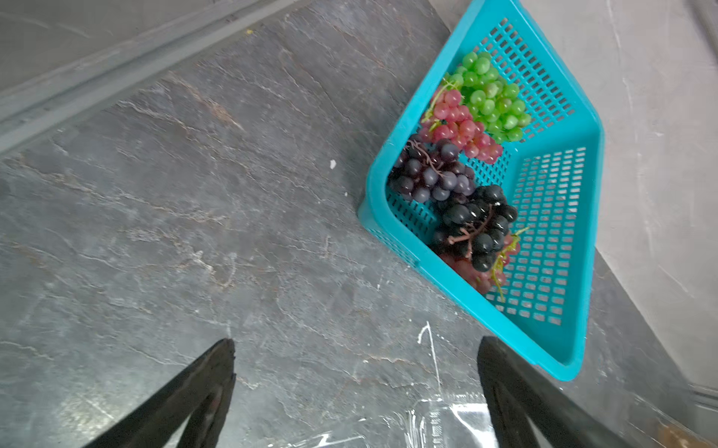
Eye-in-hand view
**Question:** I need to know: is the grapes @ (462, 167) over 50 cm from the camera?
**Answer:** no

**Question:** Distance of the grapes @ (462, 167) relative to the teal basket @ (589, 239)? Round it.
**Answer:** It comes to 17 cm.

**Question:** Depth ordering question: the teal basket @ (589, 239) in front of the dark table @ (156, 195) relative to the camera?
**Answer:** no

